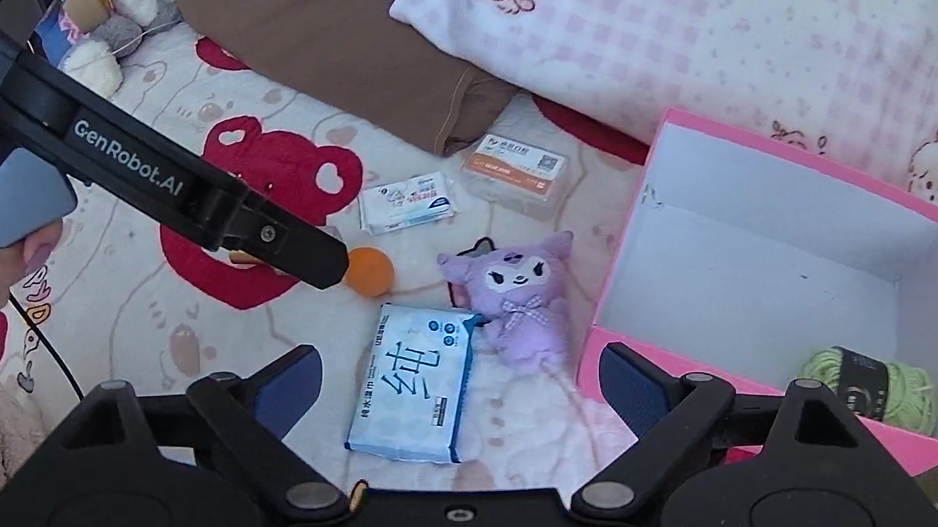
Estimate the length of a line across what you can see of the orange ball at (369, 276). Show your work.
Actual size ≈ 4.1 cm
Endpoints: (366, 296), (374, 247)
Apparent size = √((374 - 366)² + (296 - 247)²) = 50 px
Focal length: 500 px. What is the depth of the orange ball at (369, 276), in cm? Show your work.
Depth = focal length · actual size / apparent size = 500 · 4.1 / 50 = 41.0 cm
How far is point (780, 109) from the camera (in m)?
0.380
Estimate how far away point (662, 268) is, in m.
0.399
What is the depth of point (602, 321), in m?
0.377
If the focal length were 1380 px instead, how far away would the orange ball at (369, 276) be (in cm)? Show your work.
Depth = focal length · actual size / apparent size = 1380 · 4.1 / 50 = 113.2 cm
